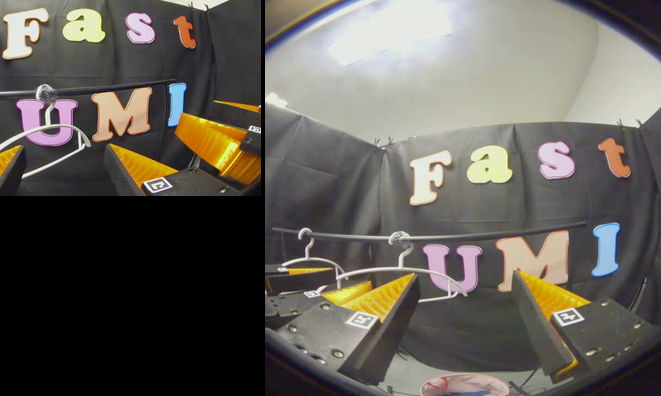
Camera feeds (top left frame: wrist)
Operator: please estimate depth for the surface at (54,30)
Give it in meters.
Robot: 0.665 m
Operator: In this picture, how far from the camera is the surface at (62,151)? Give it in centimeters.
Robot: 70.1 cm
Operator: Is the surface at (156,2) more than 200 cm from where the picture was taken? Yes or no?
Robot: no
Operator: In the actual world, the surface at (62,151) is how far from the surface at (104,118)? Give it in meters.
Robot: 0.276 m
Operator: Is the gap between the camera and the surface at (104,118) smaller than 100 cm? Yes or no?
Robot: yes
